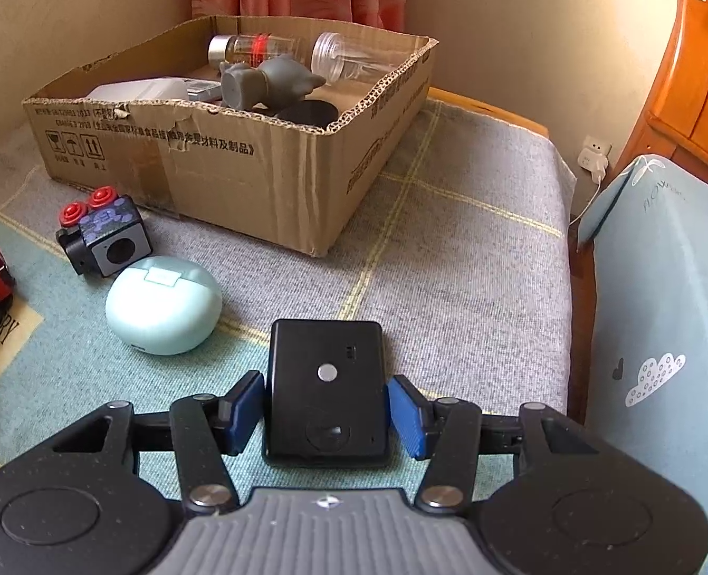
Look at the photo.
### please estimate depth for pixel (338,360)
It's roughly 145 millimetres from the lens.

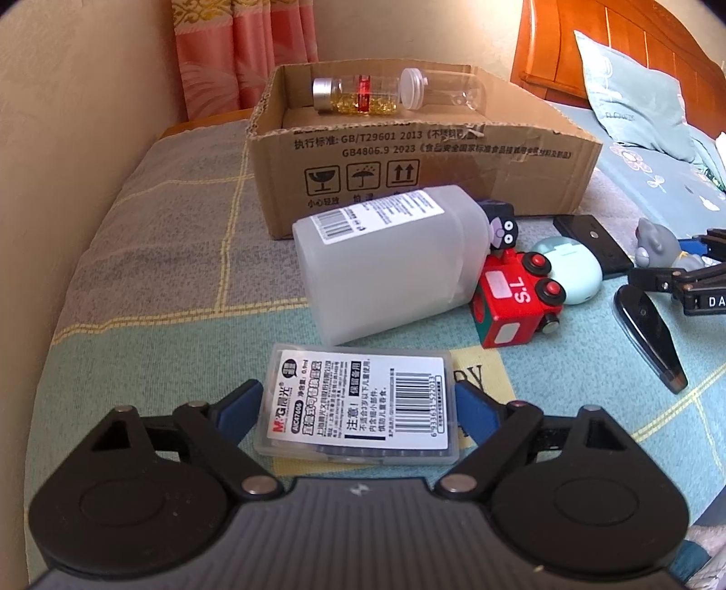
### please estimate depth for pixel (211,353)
It's roughly 167 millimetres from the lens.

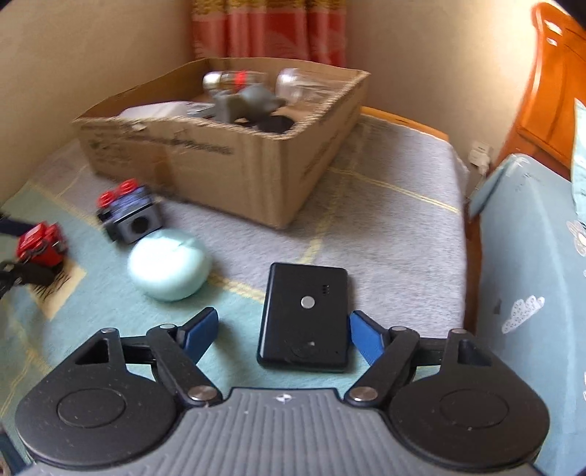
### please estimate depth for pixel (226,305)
It's roughly 165 millimetres from the lens.

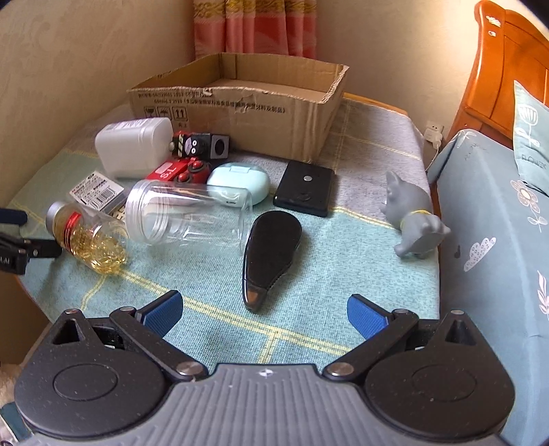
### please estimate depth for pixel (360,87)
It's roughly 952 millimetres from the lens.

